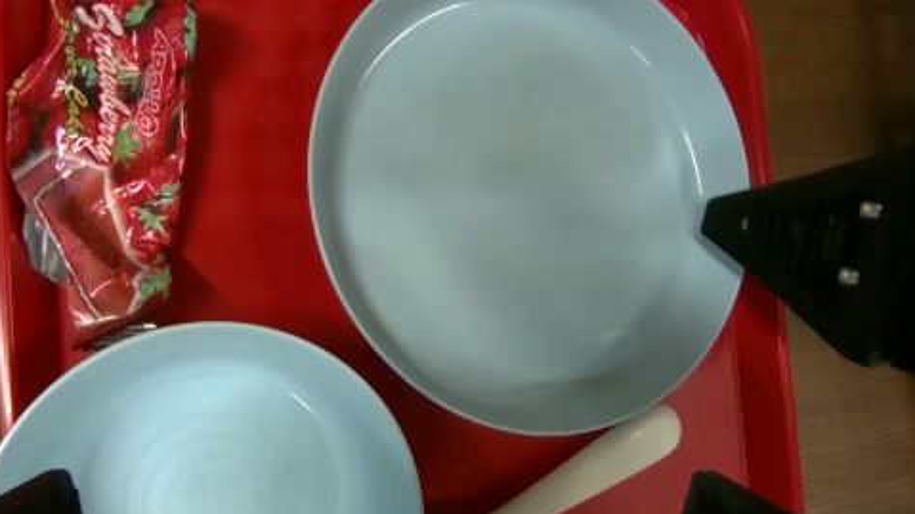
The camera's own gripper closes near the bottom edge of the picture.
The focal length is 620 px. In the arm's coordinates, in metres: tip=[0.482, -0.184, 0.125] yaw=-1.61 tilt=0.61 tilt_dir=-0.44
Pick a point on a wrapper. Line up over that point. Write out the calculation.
Wrapper: at (102, 149)
Going straight down, the gripper lands at: (287, 413)
Gap right in the image ≈ -0.062 m
Gap up in the image ≈ 0.086 m
Image right, in the arm's axes = (cos(yaw), sin(yaw)) = (cos(-1.61), sin(-1.61)) = (-0.039, -0.999)
Image up, in the arm's axes = (-sin(yaw), cos(yaw)) = (0.999, -0.039)
Move = gap right × image right + gap up × image up = -0.062 × (-0.039, -0.999) + 0.086 × (0.999, -0.039) = (0.088, 0.059) m
New position = tip + move = (0.482, -0.184) + (0.088, 0.059) = (0.570, -0.125) m
Distance to move = √(0.088² + 0.059²) = 0.106 m
Lined up to begin with (within 0.02 m)? 0.106 ≥ 0.02, so no
